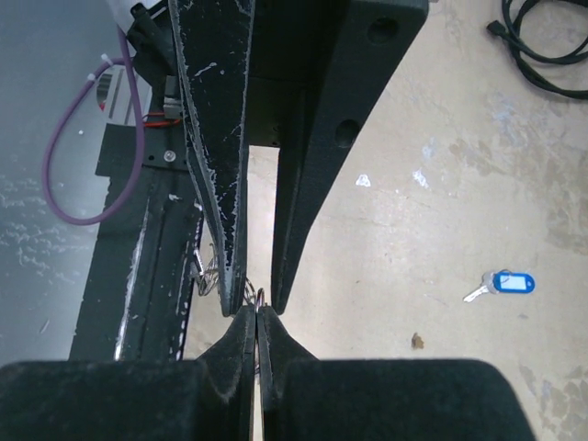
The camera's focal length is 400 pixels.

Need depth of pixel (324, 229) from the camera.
46.2 centimeters
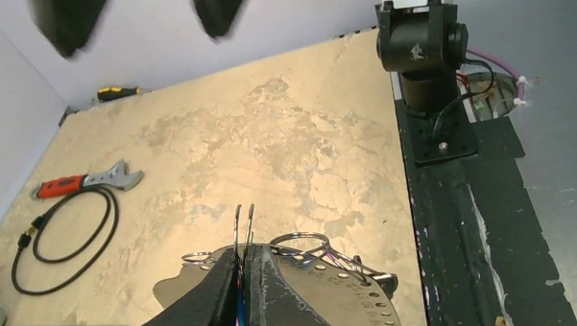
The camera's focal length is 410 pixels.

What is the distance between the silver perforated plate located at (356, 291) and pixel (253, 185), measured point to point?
38.9 centimeters
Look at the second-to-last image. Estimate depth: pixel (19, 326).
38.4 centimeters
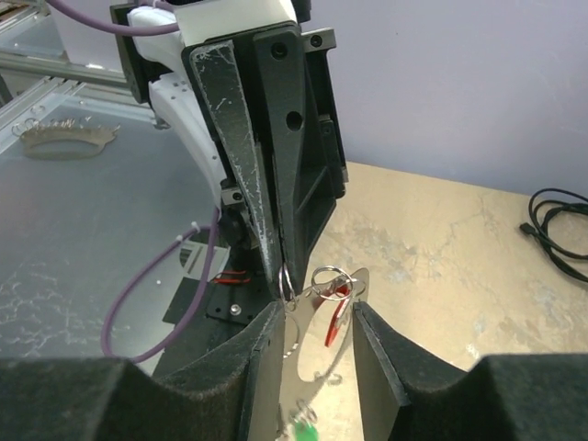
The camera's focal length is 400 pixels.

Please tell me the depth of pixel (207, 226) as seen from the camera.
58.5 centimeters
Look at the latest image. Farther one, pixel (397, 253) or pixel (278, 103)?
pixel (397, 253)
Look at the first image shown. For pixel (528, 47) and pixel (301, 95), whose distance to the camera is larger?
pixel (528, 47)
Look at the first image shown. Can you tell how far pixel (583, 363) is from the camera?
45.9 centimeters
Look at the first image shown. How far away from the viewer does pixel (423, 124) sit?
51.6 centimeters
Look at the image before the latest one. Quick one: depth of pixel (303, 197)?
52.0 centimeters
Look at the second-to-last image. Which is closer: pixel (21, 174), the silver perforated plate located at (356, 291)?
the silver perforated plate located at (356, 291)
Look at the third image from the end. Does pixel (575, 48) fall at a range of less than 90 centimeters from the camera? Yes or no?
yes
